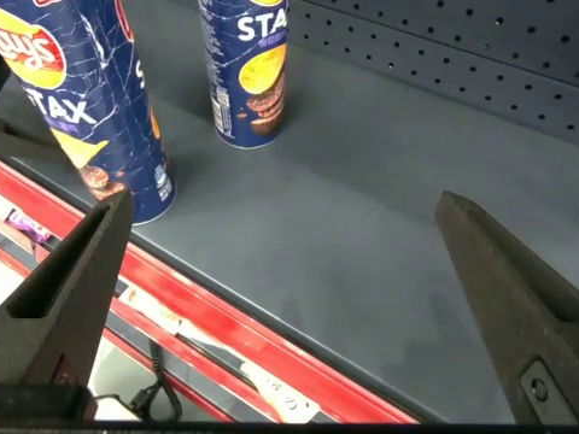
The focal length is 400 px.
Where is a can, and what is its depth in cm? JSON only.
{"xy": [63, 40], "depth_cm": 17.0}
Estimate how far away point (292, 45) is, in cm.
44.7
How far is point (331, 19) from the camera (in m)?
0.406
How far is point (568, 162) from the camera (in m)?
0.354
